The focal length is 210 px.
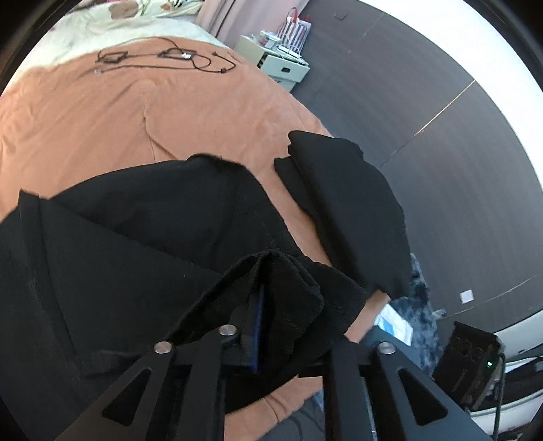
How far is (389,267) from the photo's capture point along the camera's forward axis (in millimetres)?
292

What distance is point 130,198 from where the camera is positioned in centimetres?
18.5

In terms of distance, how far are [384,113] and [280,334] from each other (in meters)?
1.32

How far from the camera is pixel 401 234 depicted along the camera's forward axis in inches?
13.65

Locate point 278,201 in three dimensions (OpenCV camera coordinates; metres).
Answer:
(0.012, -0.031, 0.338)

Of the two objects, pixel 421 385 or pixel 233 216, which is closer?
pixel 421 385

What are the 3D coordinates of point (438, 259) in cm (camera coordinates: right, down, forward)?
(104.2, 22.1, 98.7)

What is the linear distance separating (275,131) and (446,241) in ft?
3.88

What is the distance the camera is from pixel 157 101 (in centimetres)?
31.1

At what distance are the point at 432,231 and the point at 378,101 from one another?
32.68 inches

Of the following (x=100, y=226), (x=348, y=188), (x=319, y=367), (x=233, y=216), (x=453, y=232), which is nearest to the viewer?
(x=319, y=367)

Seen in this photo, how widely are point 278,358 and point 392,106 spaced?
4.334 feet

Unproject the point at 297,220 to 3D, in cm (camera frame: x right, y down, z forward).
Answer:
(4.1, 0.0, 33.4)

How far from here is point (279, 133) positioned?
16.82 inches

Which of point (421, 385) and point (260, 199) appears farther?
point (260, 199)

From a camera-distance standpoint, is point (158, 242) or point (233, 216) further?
point (233, 216)

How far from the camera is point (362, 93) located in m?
1.03

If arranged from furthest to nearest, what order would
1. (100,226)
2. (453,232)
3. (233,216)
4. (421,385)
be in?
(453,232) > (233,216) > (100,226) > (421,385)

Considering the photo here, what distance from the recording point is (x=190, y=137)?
12.56 inches

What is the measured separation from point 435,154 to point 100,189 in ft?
4.31

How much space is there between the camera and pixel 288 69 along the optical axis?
1.16m

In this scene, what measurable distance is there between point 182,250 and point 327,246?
0.21m

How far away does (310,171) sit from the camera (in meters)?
0.32
